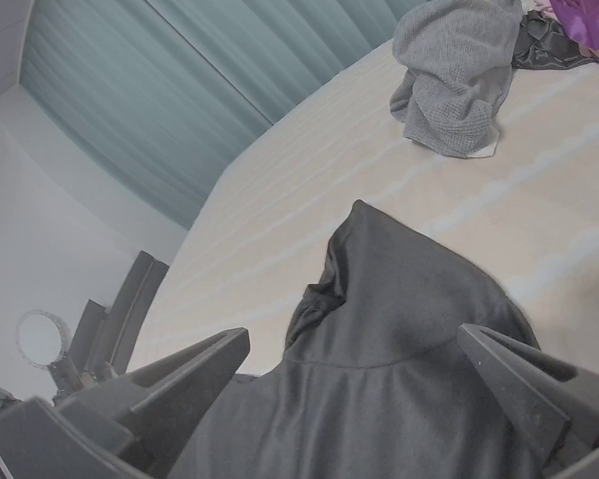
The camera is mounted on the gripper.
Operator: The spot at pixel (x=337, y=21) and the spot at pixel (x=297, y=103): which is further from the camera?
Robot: The spot at pixel (x=297, y=103).
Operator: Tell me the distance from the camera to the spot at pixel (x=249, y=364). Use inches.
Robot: 10.0 inches.
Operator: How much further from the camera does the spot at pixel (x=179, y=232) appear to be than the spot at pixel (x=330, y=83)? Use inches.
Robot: 67.5 inches.
